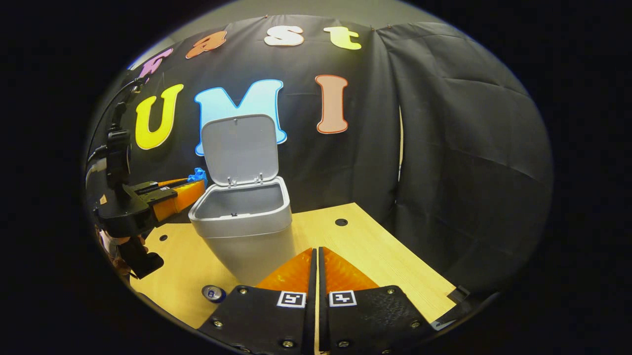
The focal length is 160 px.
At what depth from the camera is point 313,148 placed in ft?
2.05

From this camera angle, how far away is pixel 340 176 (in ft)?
2.35

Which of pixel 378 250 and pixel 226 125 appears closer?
pixel 226 125

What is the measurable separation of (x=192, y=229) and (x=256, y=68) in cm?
82.1

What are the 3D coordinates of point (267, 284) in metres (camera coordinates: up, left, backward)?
(-0.075, 0.032, -0.077)

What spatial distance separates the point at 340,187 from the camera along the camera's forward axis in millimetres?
736

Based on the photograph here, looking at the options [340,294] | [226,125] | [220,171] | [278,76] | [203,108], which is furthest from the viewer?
[278,76]

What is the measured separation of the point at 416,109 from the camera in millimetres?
471

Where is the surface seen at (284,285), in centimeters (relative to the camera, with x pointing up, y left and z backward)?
(-7.4, 2.1, -7.9)

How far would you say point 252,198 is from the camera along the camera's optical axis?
407 millimetres

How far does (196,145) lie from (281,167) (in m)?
0.36

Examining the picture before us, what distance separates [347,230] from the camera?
57.6cm

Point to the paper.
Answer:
(197, 174)

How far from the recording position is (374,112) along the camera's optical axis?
60.7cm

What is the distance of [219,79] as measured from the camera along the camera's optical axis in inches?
15.57

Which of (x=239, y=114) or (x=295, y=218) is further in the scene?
(x=295, y=218)

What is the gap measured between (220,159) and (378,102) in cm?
66.2

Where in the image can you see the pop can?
(213, 293)

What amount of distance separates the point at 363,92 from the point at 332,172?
1.456ft

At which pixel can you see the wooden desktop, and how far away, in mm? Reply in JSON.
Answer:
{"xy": [380, 256], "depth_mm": 415}
